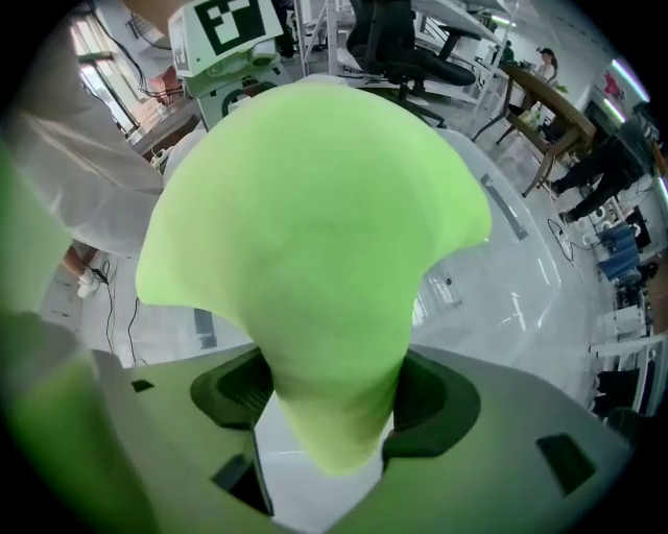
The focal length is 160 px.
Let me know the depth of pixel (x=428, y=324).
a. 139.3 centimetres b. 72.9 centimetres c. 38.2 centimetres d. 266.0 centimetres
c
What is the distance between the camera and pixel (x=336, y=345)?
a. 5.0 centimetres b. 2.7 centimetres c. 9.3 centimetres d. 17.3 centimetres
a
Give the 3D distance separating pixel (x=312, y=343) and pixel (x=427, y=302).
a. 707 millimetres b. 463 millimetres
b
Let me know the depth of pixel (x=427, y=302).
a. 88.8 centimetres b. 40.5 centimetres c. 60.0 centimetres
b
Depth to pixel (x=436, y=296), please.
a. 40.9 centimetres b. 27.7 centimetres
a
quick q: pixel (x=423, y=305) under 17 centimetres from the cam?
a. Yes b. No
b
